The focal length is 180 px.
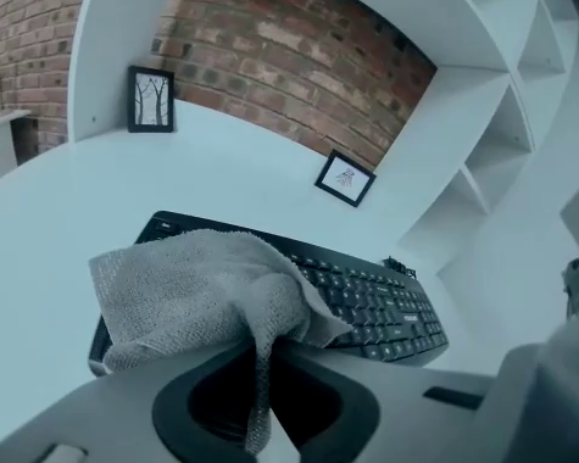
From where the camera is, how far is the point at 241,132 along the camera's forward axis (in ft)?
1.46

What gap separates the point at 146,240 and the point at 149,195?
0.349 feet

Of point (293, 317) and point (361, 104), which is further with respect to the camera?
point (361, 104)

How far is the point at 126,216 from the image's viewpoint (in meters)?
0.15

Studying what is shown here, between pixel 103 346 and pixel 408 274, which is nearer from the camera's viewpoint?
pixel 103 346

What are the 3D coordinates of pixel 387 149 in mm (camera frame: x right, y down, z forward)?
(338, -282, 598)

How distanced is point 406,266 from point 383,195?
7.74 inches

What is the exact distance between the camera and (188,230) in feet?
0.46

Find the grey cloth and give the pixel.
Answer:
[198, 286]

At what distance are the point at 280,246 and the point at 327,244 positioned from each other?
0.13m

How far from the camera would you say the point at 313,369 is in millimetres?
63

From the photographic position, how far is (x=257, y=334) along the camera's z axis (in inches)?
3.47

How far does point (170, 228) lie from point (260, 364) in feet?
0.41

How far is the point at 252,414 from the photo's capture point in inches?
3.02

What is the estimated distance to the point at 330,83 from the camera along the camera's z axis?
0.46 m

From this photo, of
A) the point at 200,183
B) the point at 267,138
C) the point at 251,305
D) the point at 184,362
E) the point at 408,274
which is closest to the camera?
the point at 184,362

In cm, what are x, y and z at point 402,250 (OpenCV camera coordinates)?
(31.1, 4.6, 48.0)

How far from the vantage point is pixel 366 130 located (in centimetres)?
55.7
